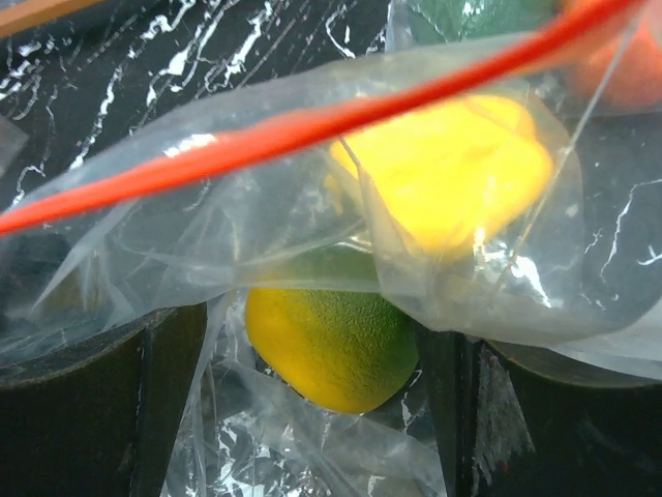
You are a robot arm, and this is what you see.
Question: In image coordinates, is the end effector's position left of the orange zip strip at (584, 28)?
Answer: Yep

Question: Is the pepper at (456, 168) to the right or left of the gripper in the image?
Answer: right

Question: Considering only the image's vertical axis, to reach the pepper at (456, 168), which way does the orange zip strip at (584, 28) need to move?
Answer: down

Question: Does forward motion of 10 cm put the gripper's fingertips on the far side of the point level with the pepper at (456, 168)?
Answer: Yep

